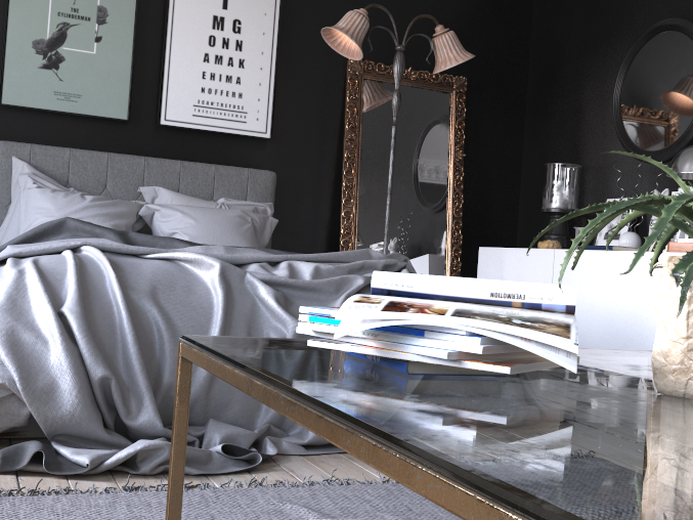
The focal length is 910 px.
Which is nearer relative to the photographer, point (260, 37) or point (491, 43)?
point (260, 37)

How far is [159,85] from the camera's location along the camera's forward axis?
6110mm

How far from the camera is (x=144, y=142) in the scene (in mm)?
6088

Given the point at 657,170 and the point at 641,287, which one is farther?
the point at 657,170

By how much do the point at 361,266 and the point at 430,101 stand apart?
3192mm

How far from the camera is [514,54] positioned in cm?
715

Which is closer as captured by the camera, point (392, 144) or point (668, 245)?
point (668, 245)

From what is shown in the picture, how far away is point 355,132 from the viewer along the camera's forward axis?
657cm

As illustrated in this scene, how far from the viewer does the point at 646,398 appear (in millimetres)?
1187

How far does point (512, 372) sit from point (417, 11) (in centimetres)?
603

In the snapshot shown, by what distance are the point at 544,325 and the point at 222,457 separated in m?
2.04

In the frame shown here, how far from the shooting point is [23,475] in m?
2.81

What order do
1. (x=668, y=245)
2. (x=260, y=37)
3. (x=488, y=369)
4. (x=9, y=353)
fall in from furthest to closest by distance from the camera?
(x=260, y=37), (x=668, y=245), (x=9, y=353), (x=488, y=369)

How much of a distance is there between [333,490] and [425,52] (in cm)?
468

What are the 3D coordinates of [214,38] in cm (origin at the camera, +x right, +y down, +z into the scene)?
(-89, -150, 619)

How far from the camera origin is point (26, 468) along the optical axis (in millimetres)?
2822

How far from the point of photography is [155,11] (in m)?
6.09

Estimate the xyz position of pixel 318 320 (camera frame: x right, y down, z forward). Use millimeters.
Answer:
(-41, 90, 1347)

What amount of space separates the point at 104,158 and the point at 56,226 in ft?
6.52

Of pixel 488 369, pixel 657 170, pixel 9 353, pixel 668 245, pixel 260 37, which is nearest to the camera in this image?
pixel 488 369

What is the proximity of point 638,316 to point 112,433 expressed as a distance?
2.96 m

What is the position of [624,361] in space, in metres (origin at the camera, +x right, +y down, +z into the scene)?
(0.53, 0.19, 1.70)

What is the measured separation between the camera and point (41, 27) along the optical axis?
228 inches
